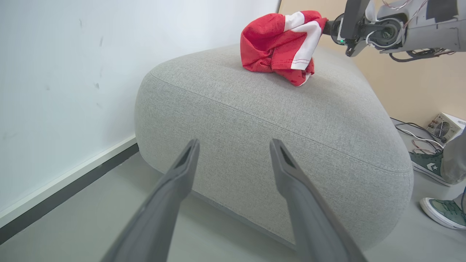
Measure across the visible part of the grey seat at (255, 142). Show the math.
True size ≈ 50.6 cm
Endpoints: (135, 132), (408, 155)
Apparent size = √((408 - 135)² + (155 - 132)²) = 274 px
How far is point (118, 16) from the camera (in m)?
0.373
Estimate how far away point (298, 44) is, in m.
0.314
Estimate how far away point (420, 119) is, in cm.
120.1
